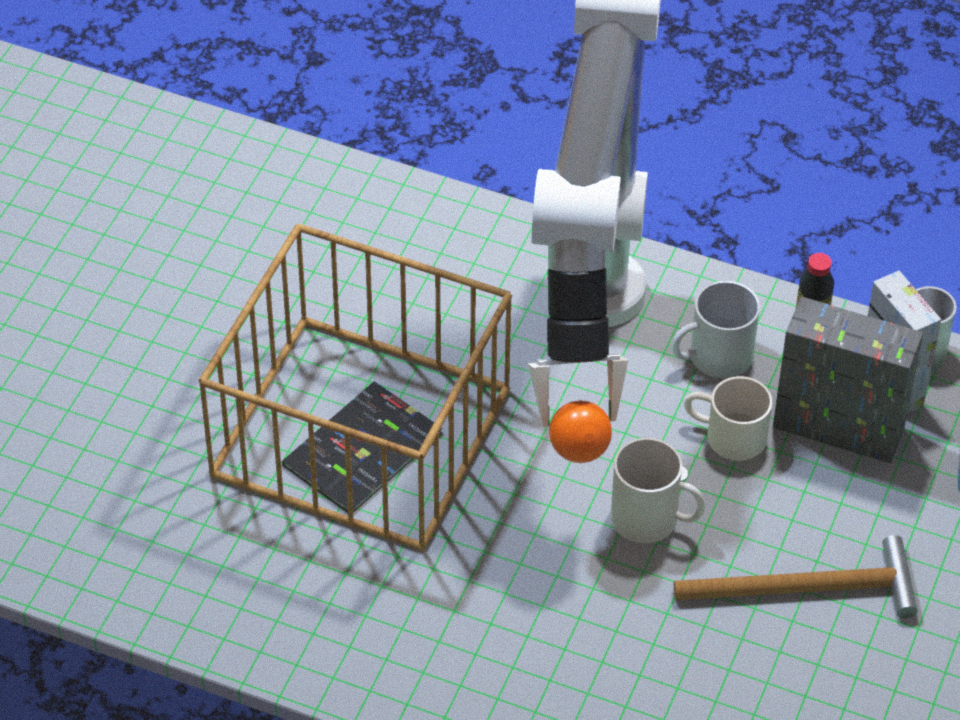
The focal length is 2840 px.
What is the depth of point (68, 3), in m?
5.46
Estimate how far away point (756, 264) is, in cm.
505.0
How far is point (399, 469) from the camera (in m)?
3.73
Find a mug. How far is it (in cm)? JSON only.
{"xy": [735, 417], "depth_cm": 378.3}
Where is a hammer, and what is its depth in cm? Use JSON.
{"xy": [815, 581], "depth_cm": 359.1}
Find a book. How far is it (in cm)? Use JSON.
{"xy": [365, 458], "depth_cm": 372.7}
